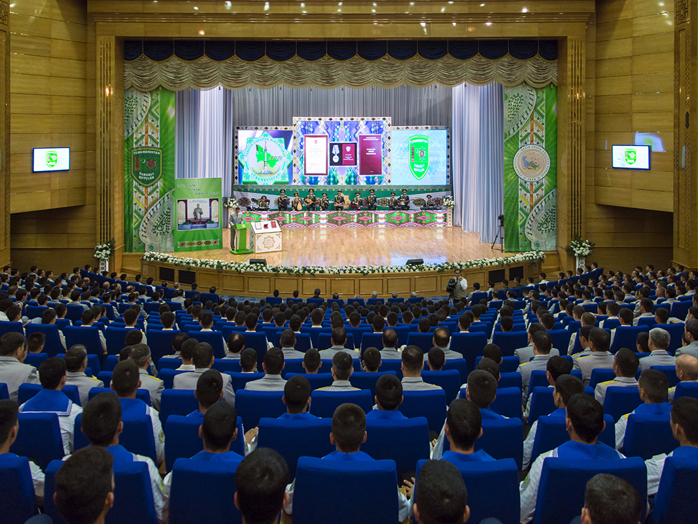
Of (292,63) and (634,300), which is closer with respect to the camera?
(634,300)

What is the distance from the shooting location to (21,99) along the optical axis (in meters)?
16.0

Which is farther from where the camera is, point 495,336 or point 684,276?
point 684,276

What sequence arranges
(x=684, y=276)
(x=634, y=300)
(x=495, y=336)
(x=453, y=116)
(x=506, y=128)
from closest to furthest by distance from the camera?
(x=495, y=336), (x=634, y=300), (x=684, y=276), (x=506, y=128), (x=453, y=116)

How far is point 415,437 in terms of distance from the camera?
3.85 metres

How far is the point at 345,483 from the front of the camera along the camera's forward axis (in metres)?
2.83

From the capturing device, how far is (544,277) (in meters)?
15.2

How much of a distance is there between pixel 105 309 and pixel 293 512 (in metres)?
7.67

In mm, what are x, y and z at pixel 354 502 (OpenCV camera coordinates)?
(23, 1035, 2852)

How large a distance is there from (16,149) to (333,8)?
843cm

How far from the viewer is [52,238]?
59.2ft

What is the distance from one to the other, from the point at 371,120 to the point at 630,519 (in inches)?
1044

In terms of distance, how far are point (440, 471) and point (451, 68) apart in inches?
648

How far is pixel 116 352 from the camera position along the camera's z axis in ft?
25.4

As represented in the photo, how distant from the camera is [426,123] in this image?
2795cm

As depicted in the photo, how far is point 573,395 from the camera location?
3278 mm

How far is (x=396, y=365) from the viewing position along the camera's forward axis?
19.3 ft

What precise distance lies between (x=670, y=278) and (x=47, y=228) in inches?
605

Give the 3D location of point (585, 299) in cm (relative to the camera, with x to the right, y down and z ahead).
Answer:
(385, 61, 1067)

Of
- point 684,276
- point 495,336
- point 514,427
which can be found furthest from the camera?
point 684,276

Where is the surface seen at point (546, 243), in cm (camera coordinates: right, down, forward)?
(557, -53, 1849)

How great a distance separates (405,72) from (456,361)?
12897 mm

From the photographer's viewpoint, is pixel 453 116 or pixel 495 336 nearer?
pixel 495 336
